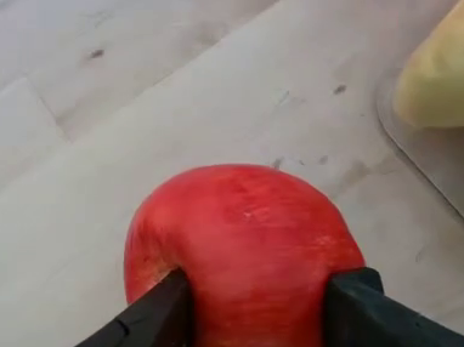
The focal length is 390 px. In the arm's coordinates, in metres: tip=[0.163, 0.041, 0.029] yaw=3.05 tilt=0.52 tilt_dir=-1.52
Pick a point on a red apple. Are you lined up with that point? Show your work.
Red apple: pixel (241, 263)
Going straight down, the gripper lands at: (251, 281)
Offset right in the picture ≈ -0.002 m
Offset up in the picture ≈ 0.004 m
Picture right, in the arm's axes = (cos(yaw), sin(yaw)) = (cos(3.05), sin(3.05)) = (-0.996, 0.091)
Picture up, in the arm's axes = (-sin(yaw), cos(yaw)) = (-0.091, -0.996)
Move = offset right × picture right + offset up × picture up = -0.002 × (-0.996, 0.091) + 0.004 × (-0.091, -0.996) = (0.002, -0.004) m
Target = tip + move = (0.163, 0.041) + (0.002, -0.004) = (0.165, 0.037) m
Distance to move = √(0.002² + (-0.004)²) = 0.004 m
Lined up (within 0.02 m)? 0.004 < 0.02, so yes
